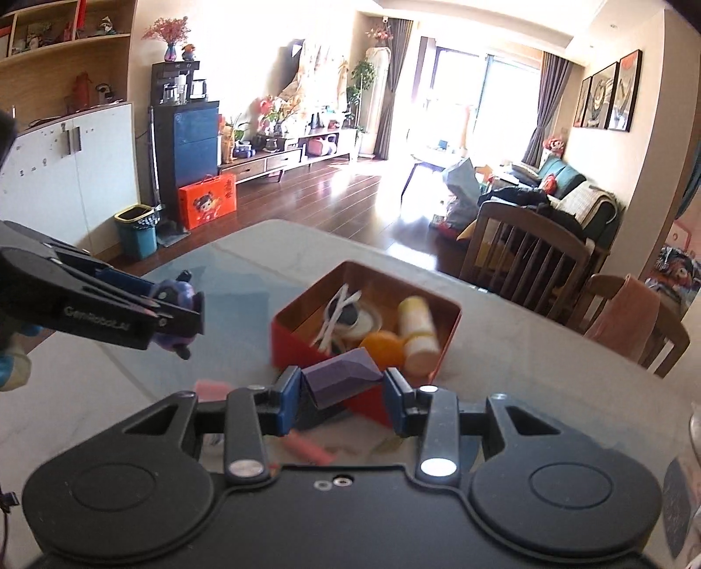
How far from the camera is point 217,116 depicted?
6.516ft

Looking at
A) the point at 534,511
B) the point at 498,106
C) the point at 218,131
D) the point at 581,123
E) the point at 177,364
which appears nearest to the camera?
the point at 534,511

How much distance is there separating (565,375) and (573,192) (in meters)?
2.149

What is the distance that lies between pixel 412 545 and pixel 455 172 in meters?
2.511

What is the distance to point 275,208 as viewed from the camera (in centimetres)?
263.2

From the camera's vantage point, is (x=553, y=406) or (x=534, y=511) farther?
(x=553, y=406)

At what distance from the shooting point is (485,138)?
12.748 feet

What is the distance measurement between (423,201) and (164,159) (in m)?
2.482

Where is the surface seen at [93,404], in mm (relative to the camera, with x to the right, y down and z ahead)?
(-287, 120, 276)

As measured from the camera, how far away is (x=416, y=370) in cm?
35.9

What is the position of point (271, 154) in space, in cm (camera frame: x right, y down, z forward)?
(-68.4, -135.2, 277.3)

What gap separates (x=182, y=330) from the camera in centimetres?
17.8

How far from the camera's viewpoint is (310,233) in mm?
655

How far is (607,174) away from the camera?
167.7cm

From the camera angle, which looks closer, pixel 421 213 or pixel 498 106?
pixel 421 213

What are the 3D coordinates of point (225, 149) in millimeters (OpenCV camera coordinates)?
(-966, -1222, 2325)

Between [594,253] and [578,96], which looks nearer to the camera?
[594,253]

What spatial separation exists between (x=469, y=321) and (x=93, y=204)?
79.67 inches

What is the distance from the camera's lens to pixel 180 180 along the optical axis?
197.0 centimetres

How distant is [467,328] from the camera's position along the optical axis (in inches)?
18.44

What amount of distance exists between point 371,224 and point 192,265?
2200mm

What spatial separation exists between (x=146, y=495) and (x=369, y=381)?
103 mm

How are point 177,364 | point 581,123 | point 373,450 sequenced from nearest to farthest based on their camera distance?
point 373,450
point 177,364
point 581,123
